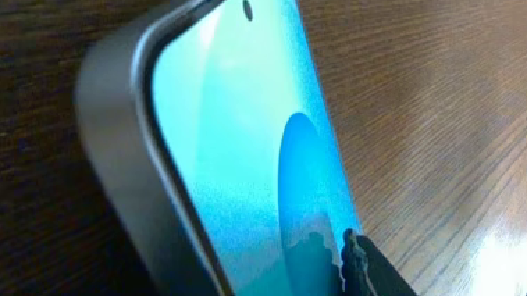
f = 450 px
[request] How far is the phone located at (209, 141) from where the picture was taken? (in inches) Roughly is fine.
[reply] ~2 inches
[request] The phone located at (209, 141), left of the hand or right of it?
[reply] Left
